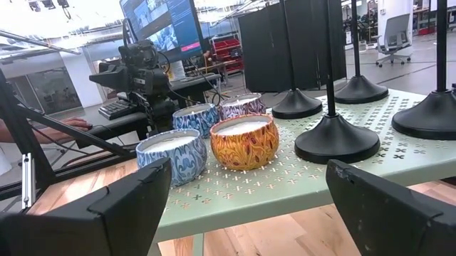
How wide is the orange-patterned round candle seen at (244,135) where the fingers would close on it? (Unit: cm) 5.9
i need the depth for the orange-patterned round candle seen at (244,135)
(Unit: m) 0.183
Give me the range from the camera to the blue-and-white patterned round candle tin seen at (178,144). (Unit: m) 0.202
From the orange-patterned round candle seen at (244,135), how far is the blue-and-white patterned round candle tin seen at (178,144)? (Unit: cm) 6.1
